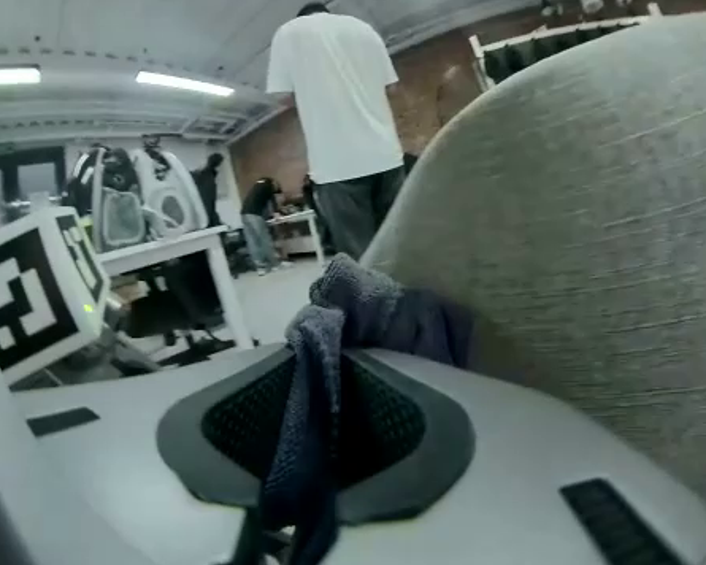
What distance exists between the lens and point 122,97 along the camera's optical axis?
165.0 centimetres

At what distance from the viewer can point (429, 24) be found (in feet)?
5.777

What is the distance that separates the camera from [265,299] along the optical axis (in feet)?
7.832

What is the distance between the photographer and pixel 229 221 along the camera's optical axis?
442.0 cm

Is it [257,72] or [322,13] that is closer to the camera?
[322,13]

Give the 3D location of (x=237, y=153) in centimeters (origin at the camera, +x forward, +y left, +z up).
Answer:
(395.4, 230.1, 251.3)

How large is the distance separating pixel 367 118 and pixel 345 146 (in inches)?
5.65

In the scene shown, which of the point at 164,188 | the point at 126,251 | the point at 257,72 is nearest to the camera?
the point at 126,251

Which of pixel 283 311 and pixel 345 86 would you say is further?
pixel 283 311

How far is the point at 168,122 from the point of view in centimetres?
270.9

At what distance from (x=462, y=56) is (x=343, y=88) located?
2.522m

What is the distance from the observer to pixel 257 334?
5.528 ft

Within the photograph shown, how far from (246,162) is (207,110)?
129.7 centimetres

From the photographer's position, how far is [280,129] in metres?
3.318

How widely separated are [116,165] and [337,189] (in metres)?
0.835

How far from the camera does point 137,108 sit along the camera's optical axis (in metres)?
1.905

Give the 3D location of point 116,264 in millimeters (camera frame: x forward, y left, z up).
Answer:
(563, 748, 17)
